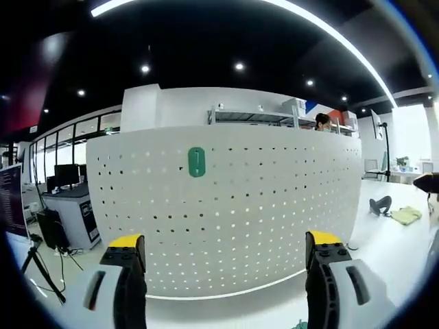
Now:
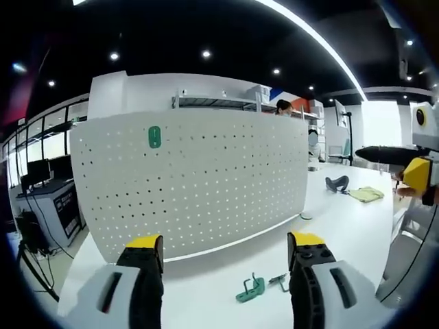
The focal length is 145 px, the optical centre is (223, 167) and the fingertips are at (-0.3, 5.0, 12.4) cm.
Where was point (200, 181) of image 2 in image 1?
[242, 206]
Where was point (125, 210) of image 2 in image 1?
[152, 237]
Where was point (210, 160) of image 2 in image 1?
[253, 181]
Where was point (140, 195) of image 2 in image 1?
[174, 220]
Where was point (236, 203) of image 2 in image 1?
[283, 232]
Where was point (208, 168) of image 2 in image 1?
[250, 192]
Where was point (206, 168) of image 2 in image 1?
[248, 192]
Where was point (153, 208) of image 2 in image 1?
[188, 239]
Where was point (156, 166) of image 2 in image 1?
[193, 193]
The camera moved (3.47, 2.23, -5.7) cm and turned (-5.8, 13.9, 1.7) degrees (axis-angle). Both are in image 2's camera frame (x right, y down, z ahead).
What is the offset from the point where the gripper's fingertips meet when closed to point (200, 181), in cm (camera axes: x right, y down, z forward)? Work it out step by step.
Match in image 1: (242, 206)
Lens distortion: small
Without the rotation = (242, 206) rotated by (5.8, -13.9, -1.7) degrees = (208, 190)
Disparity in y = 190 − 181 = 9 px, too small to triangulate
Estimated depth ≈ 32.1 cm
Right of the camera = (x − centre x) × depth ÷ focal length = (200 − 223) × 32.1 ÷ 145 = -5.1 cm
Down from the camera = (y − centre y) × depth ÷ focal length = (181 − 167) × 32.1 ÷ 145 = 3.1 cm
From the fingertips = (right, down, depth) − fingertips = (-5.1, 3.1, 32.1) − (-0.3, 5.0, 12.4) = (-4.8, -1.9, 19.7) cm
Between the fingers? no
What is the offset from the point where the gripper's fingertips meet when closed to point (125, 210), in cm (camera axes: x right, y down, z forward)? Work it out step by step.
Match in image 1: (152, 237)
Lens distortion: too large to triangulate
Estimated depth ≈ 25.6 cm
Right of the camera ≈ -21.5 cm
Down from the camera ≈ 9.4 cm
From the fingertips = (right, down, depth) − fingertips = (-21.5, 9.4, 25.6) − (-0.3, 5.0, 12.4) = (-21.2, 4.4, 13.2) cm
Between the fingers? no
